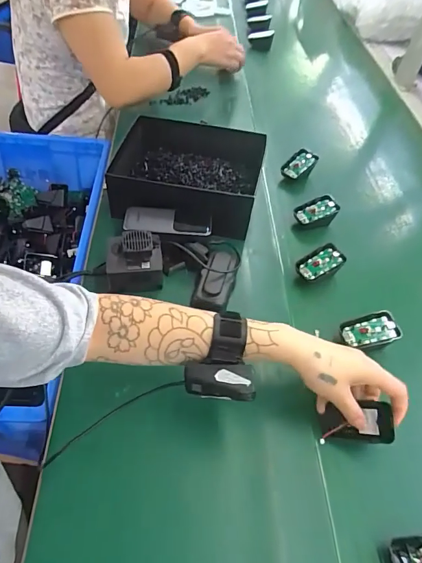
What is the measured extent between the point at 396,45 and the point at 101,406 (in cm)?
149.0

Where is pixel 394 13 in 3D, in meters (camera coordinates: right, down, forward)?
(0.544, -0.807, 1.322)

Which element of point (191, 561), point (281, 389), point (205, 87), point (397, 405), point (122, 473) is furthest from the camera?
point (205, 87)

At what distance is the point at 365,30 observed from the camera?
1375 mm

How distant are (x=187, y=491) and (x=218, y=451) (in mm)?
54

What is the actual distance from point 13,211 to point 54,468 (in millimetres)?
653

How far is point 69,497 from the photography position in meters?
0.368

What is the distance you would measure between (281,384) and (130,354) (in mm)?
200

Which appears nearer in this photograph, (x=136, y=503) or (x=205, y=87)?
(x=136, y=503)

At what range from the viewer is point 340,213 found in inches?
54.55

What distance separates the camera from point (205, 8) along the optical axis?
4.591 feet

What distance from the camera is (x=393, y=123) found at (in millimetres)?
1279

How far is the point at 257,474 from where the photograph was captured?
1.347 ft

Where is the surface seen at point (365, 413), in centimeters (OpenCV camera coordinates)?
(16.9, 15.2, 44.4)

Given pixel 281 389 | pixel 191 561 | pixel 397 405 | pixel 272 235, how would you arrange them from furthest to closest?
pixel 272 235
pixel 281 389
pixel 397 405
pixel 191 561

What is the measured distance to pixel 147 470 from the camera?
39.8 cm

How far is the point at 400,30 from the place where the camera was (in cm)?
135.8

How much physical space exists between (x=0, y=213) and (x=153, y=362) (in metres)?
0.597

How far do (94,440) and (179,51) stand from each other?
0.816m

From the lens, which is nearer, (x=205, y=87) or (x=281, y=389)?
(x=281, y=389)

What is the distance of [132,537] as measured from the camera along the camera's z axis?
0.357 meters

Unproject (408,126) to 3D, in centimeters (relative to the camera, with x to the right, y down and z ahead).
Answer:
(57.4, -44.9, 126.4)

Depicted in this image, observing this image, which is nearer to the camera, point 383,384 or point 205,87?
point 383,384
